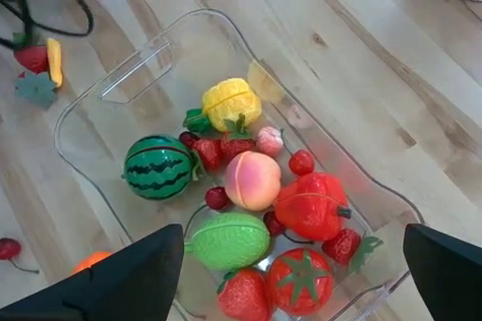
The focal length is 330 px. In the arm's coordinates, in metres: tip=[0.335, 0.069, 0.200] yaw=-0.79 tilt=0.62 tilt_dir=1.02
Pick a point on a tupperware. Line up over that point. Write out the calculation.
Tupperware: at (130, 76)
Spot straight below the gripper: (320, 253)
Error right in the image ≈ -0.213 m
Error up in the image ≈ 0.203 m
Image right, in the arm's axes = (cos(yaw), sin(yaw)) = (cos(-0.79), sin(-0.79)) = (0.704, -0.710)
Image up, in the arm's axes = (-sin(yaw), cos(yaw)) = (0.710, 0.704)
Move = error right × image right + error up × image up = -0.213 × (0.704, -0.710) + 0.203 × (0.710, 0.704) = (-0.006, 0.294) m
New position = tip + move = (0.335, 0.069) + (-0.006, 0.294) = (0.329, 0.363) m
Length of the move = √((-0.006)² + 0.294²) = 0.294 m
Lined up before moving (within 0.02 m)? 0.294 ≥ 0.02, so no
